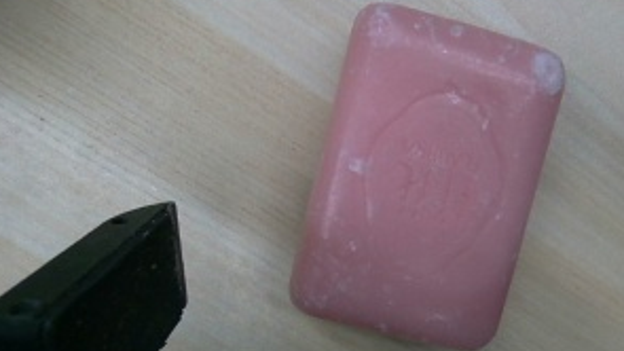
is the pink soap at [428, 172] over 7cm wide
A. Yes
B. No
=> B
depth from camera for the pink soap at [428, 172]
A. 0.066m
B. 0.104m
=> B
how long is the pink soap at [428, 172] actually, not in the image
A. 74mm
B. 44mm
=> A
